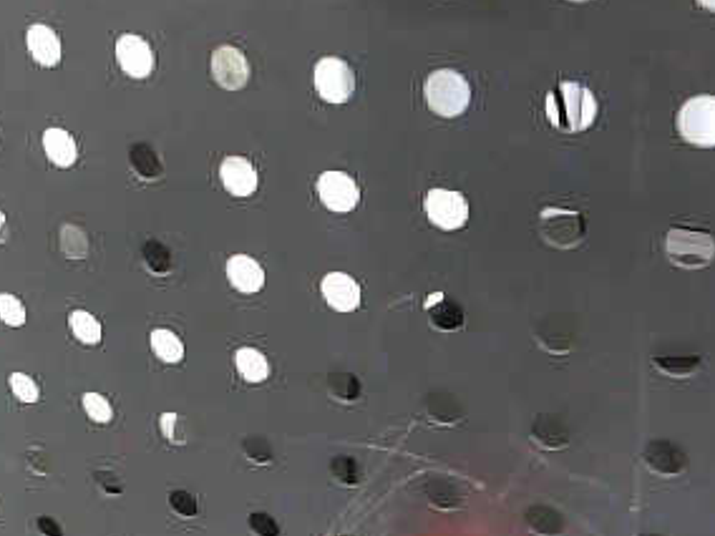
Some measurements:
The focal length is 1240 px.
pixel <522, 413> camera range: 18.1 centimetres
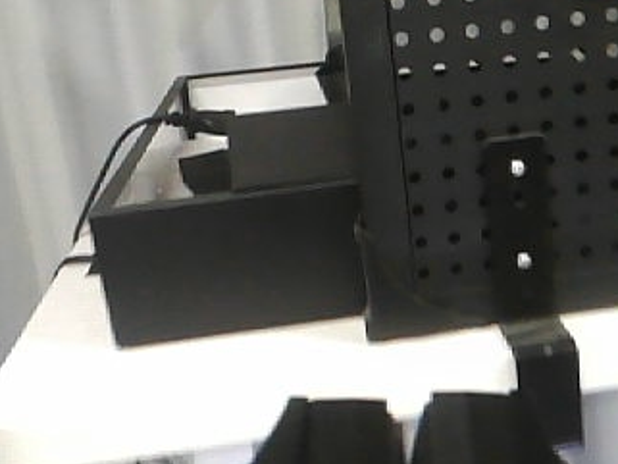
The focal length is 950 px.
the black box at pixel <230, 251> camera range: 47.8 centimetres
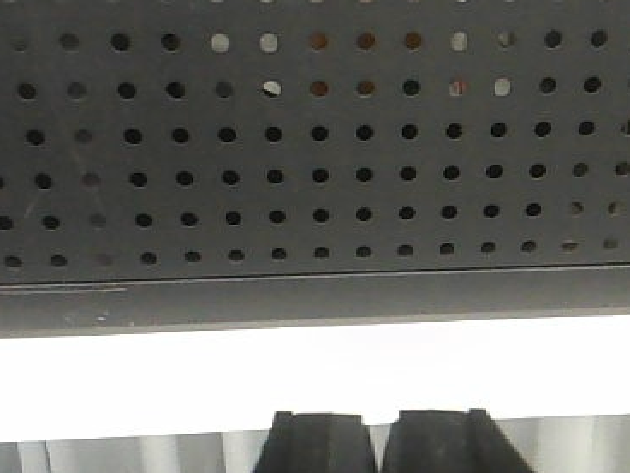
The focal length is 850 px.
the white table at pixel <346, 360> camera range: 33.0 centimetres
